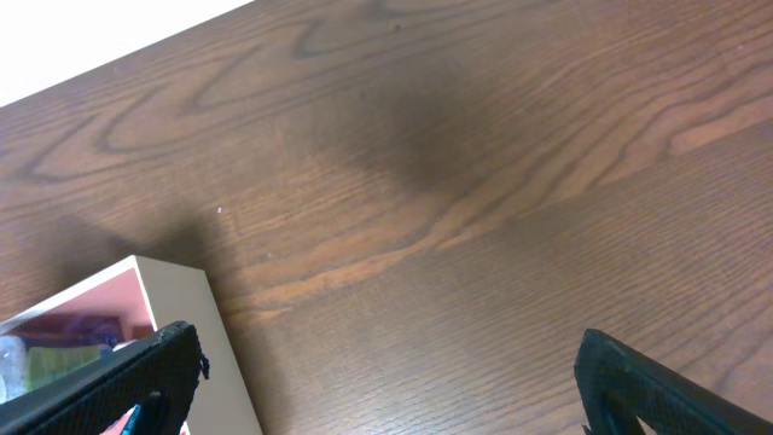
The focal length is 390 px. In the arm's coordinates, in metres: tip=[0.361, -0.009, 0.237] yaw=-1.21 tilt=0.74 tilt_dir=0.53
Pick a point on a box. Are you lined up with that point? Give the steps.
Box: pixel (151, 291)
Going straight down, the gripper lands at: (428, 344)
Error right in the picture ≈ -0.193 m
Error up in the picture ≈ 0.034 m
Picture right, in the arm's axes = (cos(yaw), sin(yaw)) = (cos(-1.21), sin(-1.21)) = (0.353, -0.936)
Picture up, in the arm's axes = (-sin(yaw), cos(yaw)) = (0.936, 0.353)
Move = error right × picture right + error up × picture up = -0.193 × (0.353, -0.936) + 0.034 × (0.936, 0.353) = (-0.036, 0.193) m
Target = tip + move = (0.361, -0.009) + (-0.036, 0.193) = (0.325, 0.184) m
Length of the move = √((-0.036)² + 0.193²) = 0.196 m
Lined up (within 0.02 m)? 0.196 ≥ 0.02, so no
